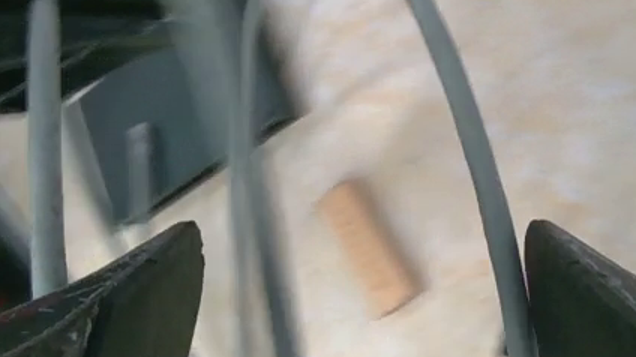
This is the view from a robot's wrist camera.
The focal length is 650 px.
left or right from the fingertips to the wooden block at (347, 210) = left
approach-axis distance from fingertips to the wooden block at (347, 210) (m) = 0.127
